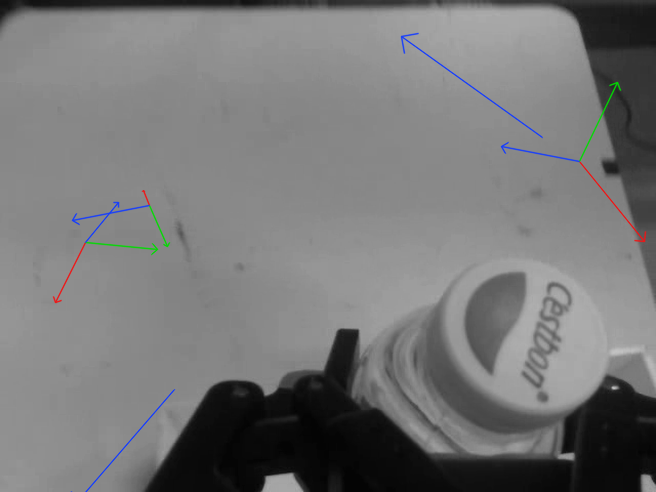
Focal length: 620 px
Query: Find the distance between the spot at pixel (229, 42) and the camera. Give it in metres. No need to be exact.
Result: Maybe 0.64 m.
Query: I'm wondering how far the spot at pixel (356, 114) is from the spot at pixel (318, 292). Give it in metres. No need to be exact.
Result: Straight line: 0.19 m.
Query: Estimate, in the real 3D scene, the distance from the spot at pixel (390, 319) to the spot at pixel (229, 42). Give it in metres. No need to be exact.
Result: Estimated: 0.34 m.
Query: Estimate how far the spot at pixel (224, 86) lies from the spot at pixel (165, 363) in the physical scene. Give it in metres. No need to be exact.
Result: 0.28 m
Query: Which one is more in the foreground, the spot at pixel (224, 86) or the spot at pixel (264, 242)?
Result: The spot at pixel (264, 242) is closer to the camera.
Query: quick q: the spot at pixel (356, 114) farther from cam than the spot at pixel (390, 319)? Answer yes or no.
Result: yes
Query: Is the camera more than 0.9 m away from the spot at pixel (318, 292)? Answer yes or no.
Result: no
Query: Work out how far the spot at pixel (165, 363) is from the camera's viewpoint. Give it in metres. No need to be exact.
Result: Estimated at 0.47 m.
